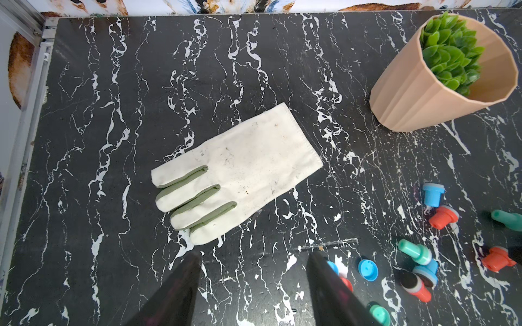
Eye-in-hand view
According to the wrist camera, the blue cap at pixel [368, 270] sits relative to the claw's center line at 17.5 centimeters down.
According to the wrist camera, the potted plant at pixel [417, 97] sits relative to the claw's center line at 4.5 centimeters up.
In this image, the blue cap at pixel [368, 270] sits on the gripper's right.
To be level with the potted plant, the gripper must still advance 20.1 centimeters.
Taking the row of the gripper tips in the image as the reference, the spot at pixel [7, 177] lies above it.
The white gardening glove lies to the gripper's left.
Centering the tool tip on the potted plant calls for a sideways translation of 22.7 centimeters right.
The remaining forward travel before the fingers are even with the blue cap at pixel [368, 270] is 11.0 centimeters.
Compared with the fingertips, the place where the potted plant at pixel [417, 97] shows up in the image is higher.
